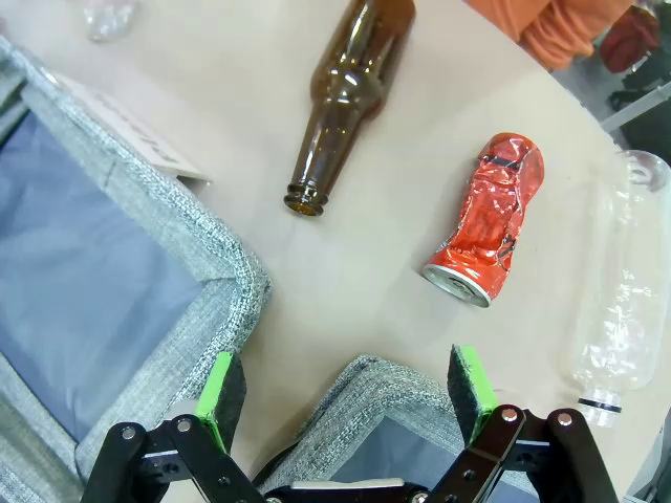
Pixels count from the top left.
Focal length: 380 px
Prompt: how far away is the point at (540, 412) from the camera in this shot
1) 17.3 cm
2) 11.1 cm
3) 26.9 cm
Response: 3) 26.9 cm

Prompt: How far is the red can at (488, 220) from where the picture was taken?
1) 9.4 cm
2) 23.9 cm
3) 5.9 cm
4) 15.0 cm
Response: 2) 23.9 cm

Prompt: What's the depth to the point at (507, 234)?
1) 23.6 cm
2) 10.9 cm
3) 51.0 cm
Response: 1) 23.6 cm

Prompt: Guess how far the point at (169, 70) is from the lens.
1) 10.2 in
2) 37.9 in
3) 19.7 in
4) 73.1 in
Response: 1) 10.2 in

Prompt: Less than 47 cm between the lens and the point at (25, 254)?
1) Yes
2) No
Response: 1) Yes

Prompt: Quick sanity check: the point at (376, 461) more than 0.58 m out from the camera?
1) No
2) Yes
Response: 1) No

